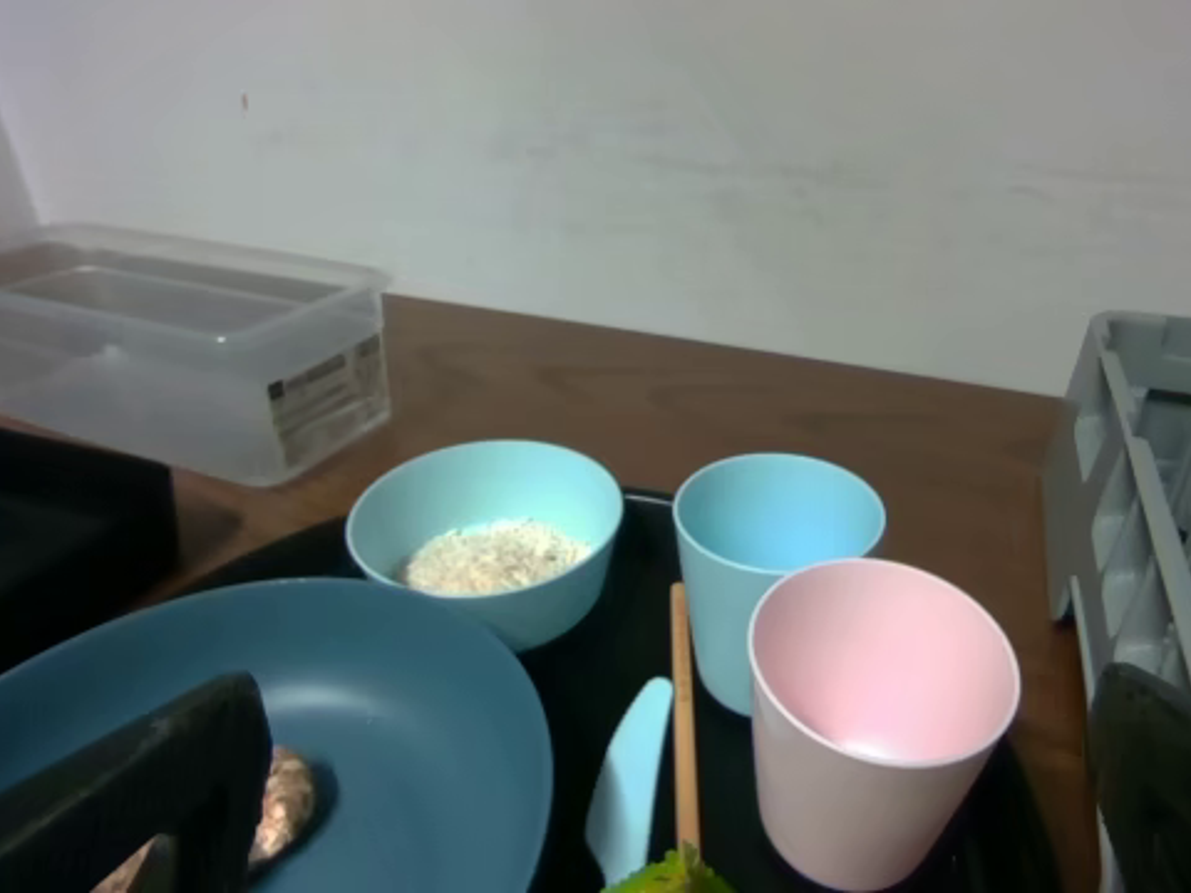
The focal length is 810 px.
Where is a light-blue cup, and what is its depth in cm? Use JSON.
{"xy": [775, 512], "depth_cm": 32.5}
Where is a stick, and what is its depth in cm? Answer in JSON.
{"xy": [688, 809], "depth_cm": 27.1}
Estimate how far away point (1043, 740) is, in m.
0.31
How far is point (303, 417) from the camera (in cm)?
45.6
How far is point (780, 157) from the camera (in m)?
0.57
